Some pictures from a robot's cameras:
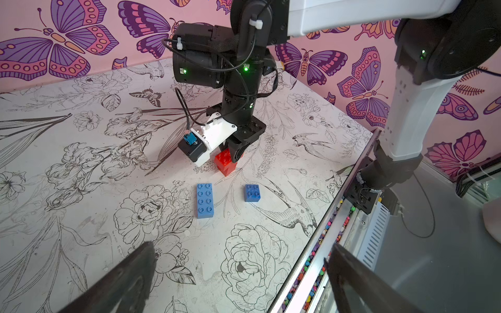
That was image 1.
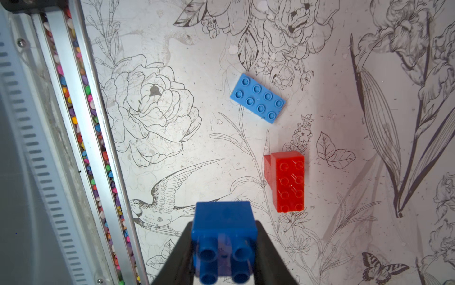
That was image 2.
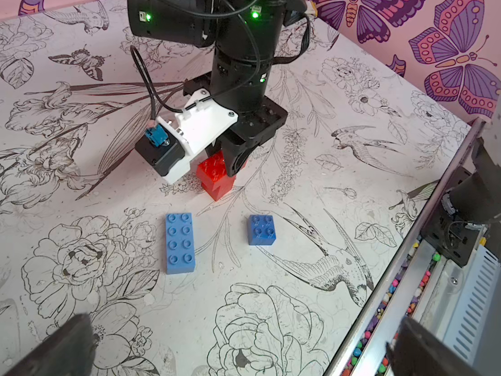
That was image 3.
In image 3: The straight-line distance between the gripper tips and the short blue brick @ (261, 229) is 0.29 m.
